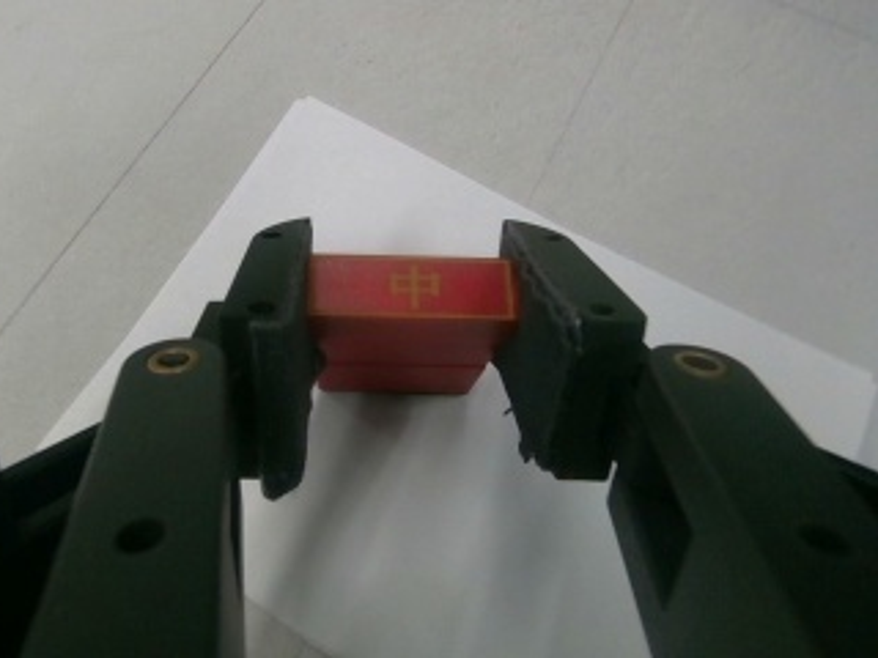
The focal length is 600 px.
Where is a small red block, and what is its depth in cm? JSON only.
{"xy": [412, 322], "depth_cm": 9.1}
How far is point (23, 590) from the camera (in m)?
0.06
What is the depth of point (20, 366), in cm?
13.1
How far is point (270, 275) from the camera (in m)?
0.09
